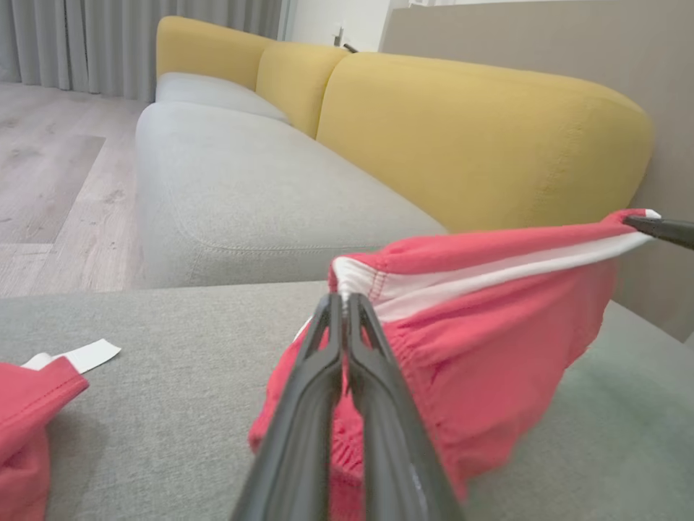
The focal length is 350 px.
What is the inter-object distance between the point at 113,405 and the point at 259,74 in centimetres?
255.9

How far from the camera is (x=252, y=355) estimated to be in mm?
249

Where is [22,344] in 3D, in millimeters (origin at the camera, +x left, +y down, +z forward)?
(214, 55, 220)

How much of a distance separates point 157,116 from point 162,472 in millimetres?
1136

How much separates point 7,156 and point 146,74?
1.876m

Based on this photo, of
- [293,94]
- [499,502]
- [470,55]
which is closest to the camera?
[499,502]

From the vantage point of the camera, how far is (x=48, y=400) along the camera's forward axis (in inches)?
5.72

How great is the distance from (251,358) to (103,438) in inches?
3.82

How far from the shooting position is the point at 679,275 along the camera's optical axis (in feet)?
2.266

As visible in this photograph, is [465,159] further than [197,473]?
Yes

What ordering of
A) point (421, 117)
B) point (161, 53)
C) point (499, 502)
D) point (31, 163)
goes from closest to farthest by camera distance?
point (499, 502), point (421, 117), point (31, 163), point (161, 53)

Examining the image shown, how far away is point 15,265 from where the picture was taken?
0.816m

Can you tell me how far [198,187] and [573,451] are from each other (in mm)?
598

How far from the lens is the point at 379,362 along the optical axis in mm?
78

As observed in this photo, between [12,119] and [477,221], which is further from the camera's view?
[12,119]

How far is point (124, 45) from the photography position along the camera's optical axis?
8.856 ft

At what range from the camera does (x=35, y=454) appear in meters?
0.133

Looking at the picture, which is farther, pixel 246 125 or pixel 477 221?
pixel 246 125

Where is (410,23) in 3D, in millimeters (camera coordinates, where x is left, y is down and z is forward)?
(-261, -978, 1481)

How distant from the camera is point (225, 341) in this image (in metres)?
0.258

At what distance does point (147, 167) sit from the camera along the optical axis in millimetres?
791

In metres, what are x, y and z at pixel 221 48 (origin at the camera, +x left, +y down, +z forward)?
(0.802, -1.354, 2.274)

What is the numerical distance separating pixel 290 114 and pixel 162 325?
5.500 feet
